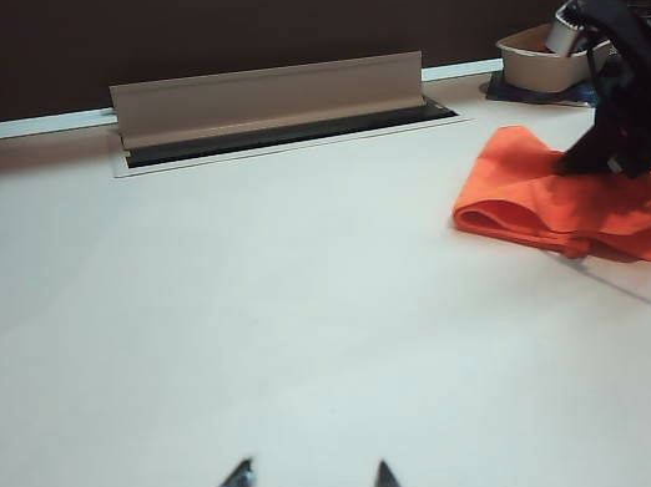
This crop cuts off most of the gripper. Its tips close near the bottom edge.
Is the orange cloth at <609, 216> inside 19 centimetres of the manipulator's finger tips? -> Nope.
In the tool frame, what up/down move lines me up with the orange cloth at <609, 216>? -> 9.2 centimetres down.
